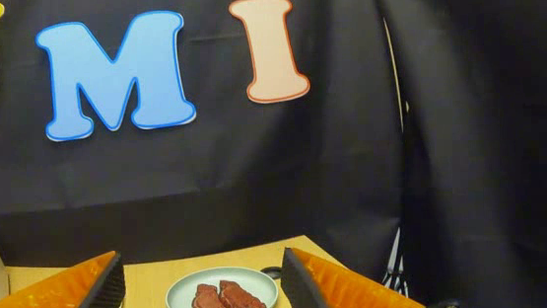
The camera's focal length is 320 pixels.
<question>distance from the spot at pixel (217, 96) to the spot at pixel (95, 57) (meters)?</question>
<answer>About 0.30 meters, straight-line.</answer>
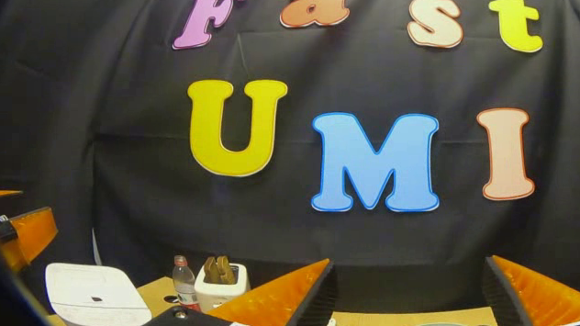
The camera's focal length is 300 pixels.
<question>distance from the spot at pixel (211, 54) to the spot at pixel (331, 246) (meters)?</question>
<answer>About 0.77 meters, straight-line.</answer>
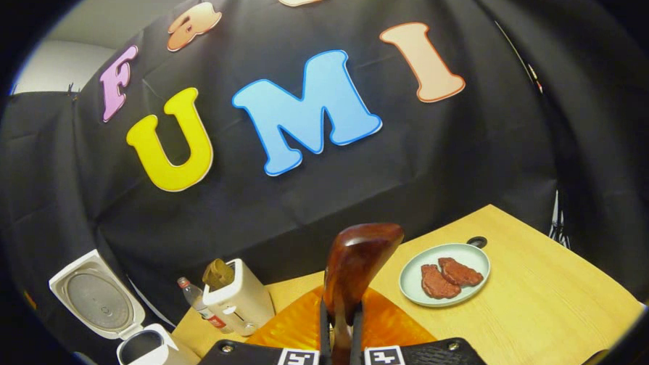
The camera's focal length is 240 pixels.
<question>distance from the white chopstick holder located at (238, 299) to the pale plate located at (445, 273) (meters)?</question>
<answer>About 0.46 meters, straight-line.</answer>
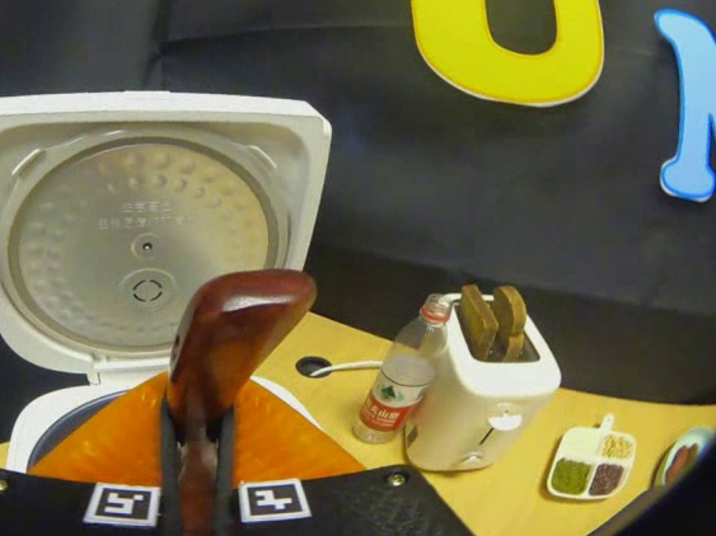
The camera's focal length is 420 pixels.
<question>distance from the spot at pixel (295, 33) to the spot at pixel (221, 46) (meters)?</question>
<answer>About 0.17 meters, straight-line.</answer>
